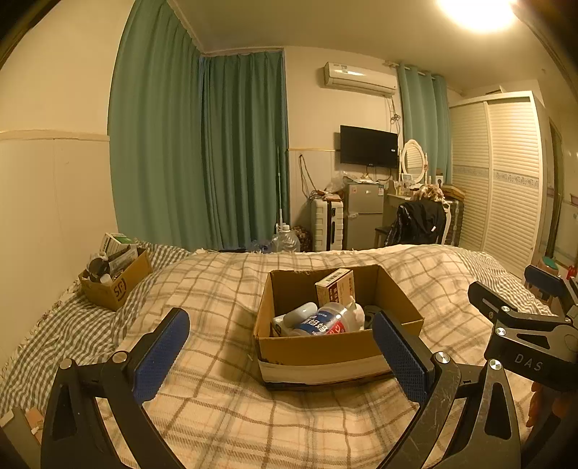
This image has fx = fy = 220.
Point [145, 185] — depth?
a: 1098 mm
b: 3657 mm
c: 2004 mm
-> a
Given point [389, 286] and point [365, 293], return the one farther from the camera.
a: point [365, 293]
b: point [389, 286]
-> a
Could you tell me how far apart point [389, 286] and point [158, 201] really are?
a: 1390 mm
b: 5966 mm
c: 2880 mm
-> a
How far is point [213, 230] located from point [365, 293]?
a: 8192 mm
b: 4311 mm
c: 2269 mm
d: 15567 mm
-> c
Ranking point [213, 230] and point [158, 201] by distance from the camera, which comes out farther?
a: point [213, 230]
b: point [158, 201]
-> a
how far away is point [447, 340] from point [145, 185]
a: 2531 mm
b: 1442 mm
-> b
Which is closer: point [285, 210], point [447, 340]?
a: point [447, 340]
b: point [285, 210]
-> a
